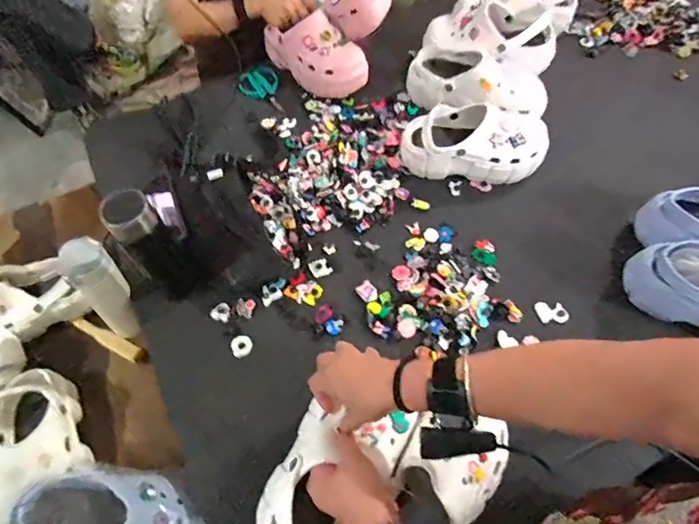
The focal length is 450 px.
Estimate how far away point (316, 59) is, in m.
0.880
